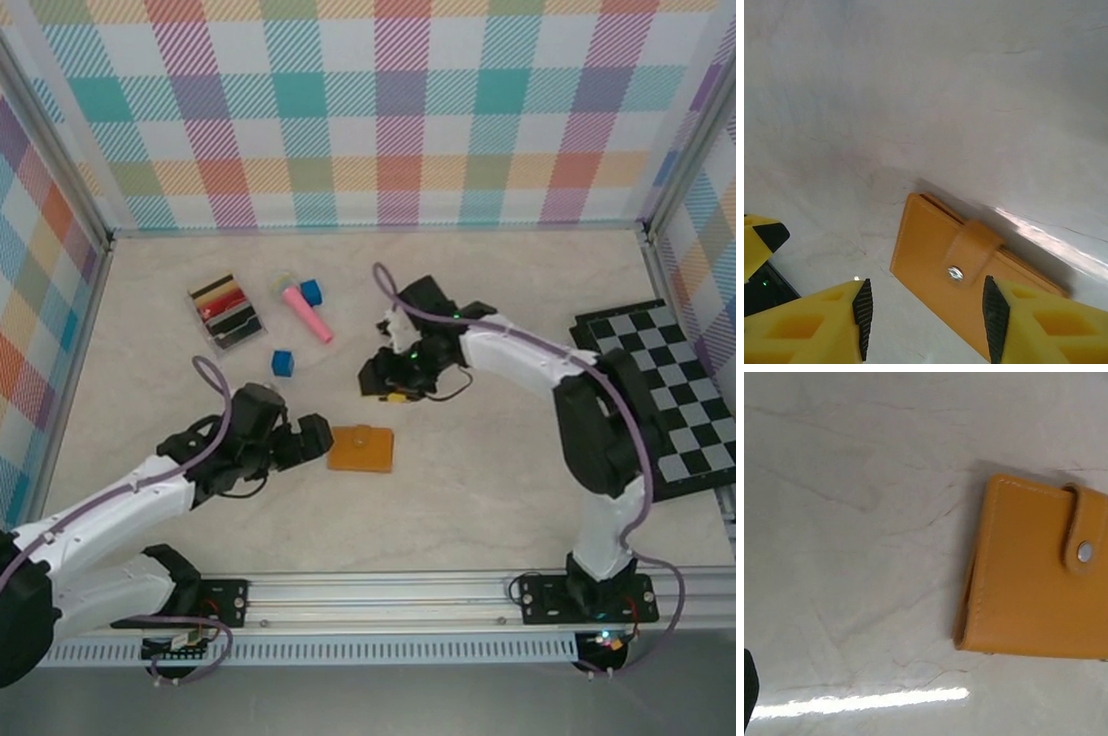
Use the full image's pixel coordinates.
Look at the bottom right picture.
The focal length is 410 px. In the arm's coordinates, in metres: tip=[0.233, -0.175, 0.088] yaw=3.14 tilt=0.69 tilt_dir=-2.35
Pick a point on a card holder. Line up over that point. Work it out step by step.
Card holder: at (1052, 582)
Where the gripper would land: (857, 614)
Error right in the picture ≈ 0.085 m
Error up in the picture ≈ 0.008 m
Picture right, in the arm's axes = (cos(yaw), sin(yaw)) = (cos(3.14), sin(3.14)) = (-1.000, 0.002)
Picture up, in the arm's axes = (-sin(yaw), cos(yaw)) = (-0.002, -1.000)
Move = error right · picture right + error up · picture up = 0.085 · (-1.000, 0.002) + 0.008 · (-0.002, -1.000) = (-0.085, -0.008) m
Goal = tip + move = (0.233, -0.175) + (-0.085, -0.008) = (0.148, -0.183) m
Distance to move = √((-0.085)² + (-0.008)²) = 0.085 m
Already lined up (within 0.02 m)? 0.085 ≥ 0.02, so no
